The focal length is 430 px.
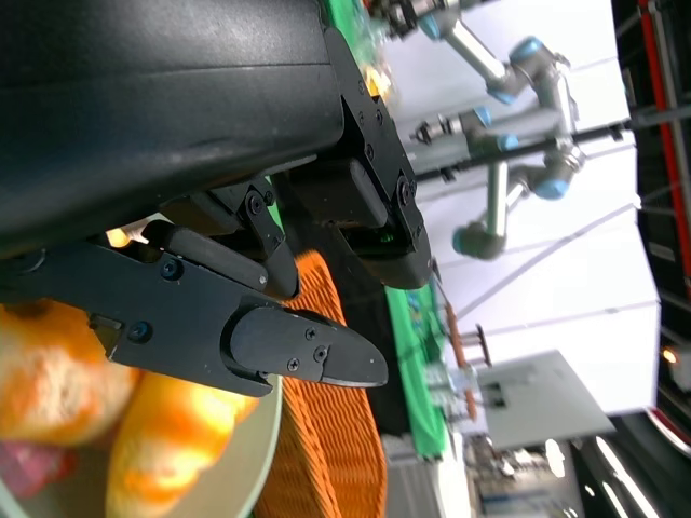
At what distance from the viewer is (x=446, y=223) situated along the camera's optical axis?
2.231m

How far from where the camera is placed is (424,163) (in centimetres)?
190.5

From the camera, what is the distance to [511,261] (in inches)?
82.59

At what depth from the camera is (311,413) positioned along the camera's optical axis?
0.495 meters

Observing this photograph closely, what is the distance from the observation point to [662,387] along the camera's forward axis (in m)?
4.132

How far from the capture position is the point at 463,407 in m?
1.147

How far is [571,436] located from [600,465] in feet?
14.573

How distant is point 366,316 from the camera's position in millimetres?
992

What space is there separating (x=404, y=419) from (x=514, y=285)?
1299 mm

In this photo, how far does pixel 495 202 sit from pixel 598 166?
2.434 ft

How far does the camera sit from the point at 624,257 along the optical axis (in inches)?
79.06

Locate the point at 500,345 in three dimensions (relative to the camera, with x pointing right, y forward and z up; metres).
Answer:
(0.772, 2.211, -0.452)

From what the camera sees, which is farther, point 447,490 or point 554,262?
point 554,262

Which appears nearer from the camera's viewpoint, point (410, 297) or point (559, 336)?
point (410, 297)

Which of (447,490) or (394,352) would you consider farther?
(447,490)

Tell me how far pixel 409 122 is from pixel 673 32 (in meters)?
2.448

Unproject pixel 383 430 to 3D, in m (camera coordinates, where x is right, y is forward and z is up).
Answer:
(0.076, 1.048, -0.424)
